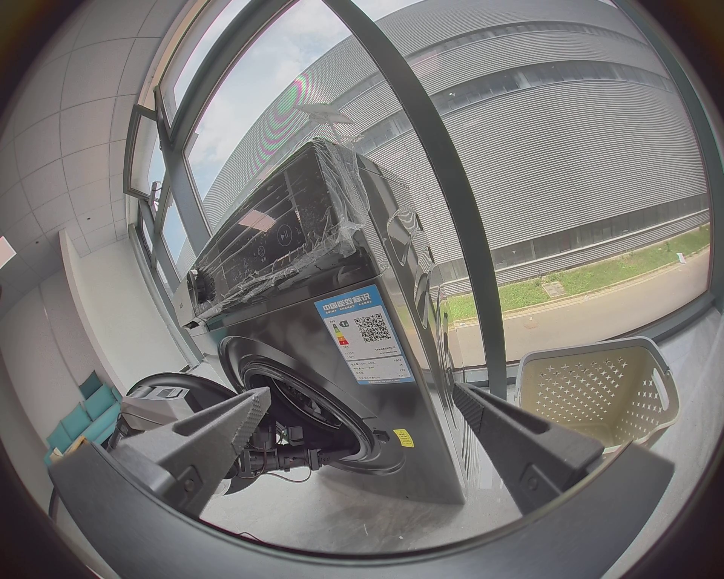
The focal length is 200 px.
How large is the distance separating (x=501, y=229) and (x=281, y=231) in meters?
0.659

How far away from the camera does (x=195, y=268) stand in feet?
0.879

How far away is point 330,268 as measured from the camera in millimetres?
161

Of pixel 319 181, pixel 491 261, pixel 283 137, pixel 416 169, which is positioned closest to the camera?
pixel 319 181

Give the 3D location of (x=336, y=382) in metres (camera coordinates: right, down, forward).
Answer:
(-0.031, 0.118, 0.234)

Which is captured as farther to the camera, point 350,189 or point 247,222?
point 247,222

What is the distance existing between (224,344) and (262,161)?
0.895 meters

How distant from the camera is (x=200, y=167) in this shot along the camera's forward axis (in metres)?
1.022

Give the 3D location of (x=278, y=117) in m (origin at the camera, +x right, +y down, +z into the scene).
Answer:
(-0.372, -0.774, 0.664)

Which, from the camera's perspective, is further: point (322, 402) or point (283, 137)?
point (283, 137)

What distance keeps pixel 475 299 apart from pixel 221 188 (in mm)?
1457

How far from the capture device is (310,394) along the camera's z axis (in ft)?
0.921

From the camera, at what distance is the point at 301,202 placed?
14.6cm

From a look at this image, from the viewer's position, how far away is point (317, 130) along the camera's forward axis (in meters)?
0.636

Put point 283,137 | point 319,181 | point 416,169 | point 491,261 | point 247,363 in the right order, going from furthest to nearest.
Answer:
point 283,137, point 416,169, point 491,261, point 247,363, point 319,181

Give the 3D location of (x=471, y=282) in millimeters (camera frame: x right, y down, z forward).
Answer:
(308, -20, 503)

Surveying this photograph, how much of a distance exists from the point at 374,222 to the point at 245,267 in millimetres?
147

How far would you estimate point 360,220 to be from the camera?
0.478 ft

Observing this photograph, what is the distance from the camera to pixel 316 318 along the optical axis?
0.639ft

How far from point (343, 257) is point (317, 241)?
0.93 inches

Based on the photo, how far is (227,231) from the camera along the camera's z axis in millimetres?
202

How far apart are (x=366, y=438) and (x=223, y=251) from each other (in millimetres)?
369
